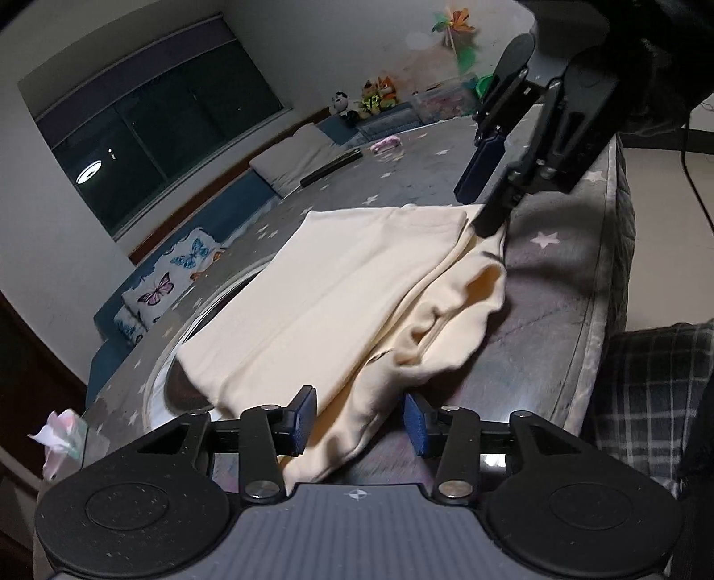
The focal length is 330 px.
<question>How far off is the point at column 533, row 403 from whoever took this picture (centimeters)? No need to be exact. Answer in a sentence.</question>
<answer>From the viewpoint of this photo, the point at column 533, row 403 is 14 cm away.</answer>
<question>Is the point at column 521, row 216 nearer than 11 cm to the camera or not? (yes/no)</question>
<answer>no</answer>
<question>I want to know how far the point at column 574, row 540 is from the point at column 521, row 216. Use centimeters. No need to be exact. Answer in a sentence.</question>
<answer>A string stretched from the point at column 574, row 540 to the point at column 521, row 216 would measure 27 cm.</answer>
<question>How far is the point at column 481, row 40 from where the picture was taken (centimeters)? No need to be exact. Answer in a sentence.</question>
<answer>The camera depth at the point at column 481, row 40 is 140 cm.</answer>
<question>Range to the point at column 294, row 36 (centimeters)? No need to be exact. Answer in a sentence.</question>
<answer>Along the camera's viewing axis, the point at column 294, row 36 is 208 cm out.</answer>
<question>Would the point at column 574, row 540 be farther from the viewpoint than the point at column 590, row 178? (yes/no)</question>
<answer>no</answer>
